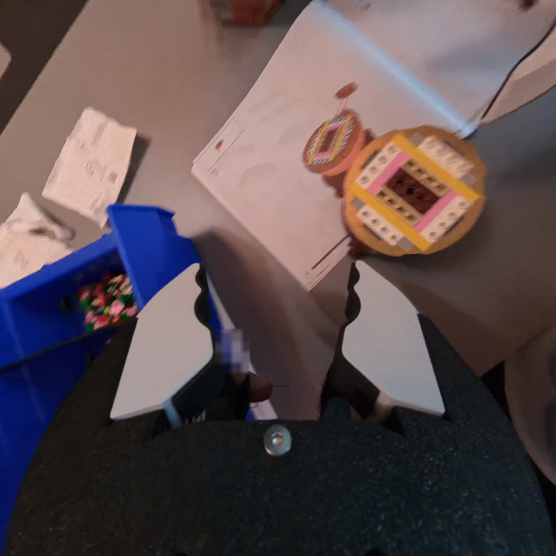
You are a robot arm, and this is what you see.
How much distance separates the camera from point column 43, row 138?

about 28.3 cm

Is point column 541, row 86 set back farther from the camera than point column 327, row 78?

no

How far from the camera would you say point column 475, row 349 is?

about 20.1 cm

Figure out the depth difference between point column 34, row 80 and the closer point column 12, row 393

about 6.5 cm

